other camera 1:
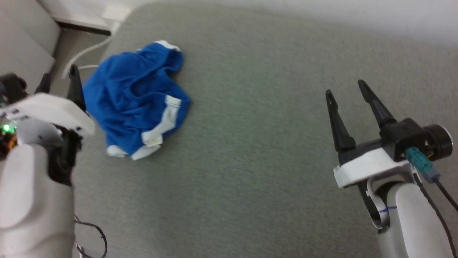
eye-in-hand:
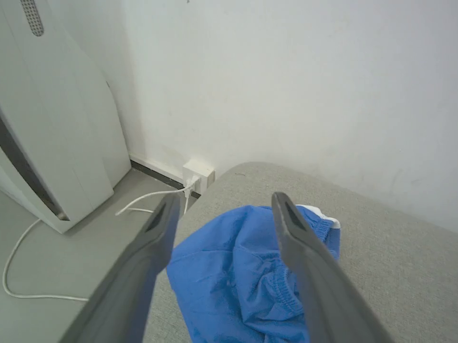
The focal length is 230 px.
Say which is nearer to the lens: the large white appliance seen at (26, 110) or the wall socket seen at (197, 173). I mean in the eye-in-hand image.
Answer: The large white appliance
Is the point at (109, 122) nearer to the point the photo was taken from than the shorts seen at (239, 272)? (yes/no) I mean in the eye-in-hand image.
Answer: No
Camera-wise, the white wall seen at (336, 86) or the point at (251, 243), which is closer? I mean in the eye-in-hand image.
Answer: The point at (251, 243)
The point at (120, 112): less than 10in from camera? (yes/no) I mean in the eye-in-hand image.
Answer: No
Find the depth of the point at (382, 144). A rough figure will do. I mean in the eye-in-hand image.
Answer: 18in
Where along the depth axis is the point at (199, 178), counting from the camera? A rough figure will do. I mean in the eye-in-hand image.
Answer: 29in
